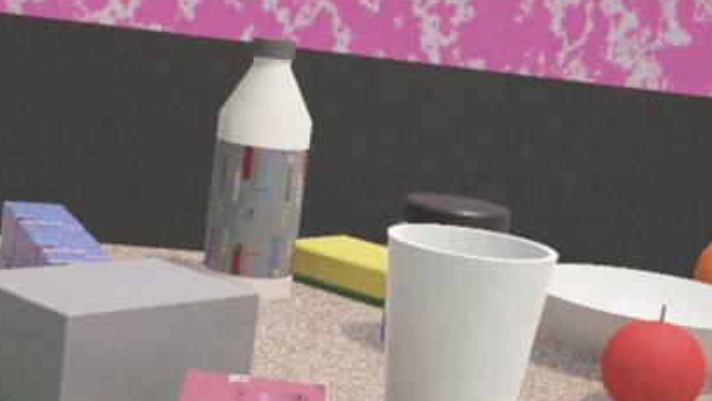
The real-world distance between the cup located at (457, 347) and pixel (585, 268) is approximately 0.390 m.
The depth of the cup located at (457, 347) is 0.578 m.
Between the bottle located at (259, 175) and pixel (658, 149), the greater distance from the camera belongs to pixel (658, 149).
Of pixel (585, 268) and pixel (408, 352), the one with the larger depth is pixel (585, 268).
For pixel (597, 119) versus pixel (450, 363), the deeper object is pixel (597, 119).
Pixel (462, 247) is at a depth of 0.642 m.
